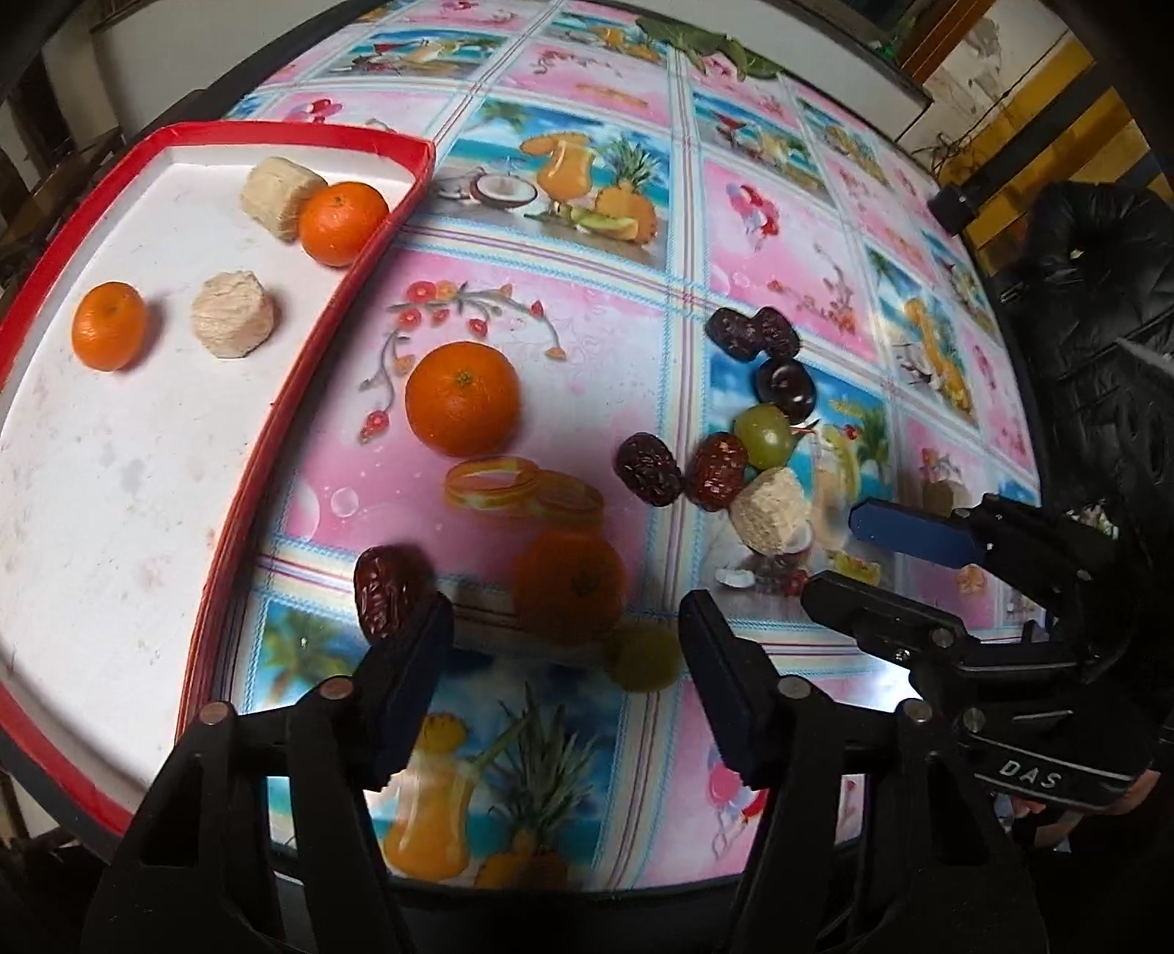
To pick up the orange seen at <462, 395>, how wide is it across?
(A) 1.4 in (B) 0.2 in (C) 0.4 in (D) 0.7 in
A
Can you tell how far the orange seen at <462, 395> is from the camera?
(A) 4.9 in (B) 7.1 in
A
